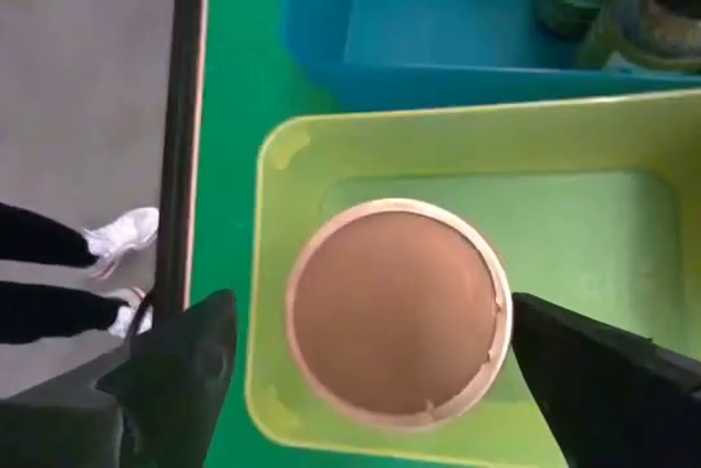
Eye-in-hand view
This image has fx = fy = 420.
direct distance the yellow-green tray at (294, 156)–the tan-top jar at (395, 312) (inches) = 4
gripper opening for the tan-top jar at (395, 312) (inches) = 2
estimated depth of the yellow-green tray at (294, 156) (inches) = 7
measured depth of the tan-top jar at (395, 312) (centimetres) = 9
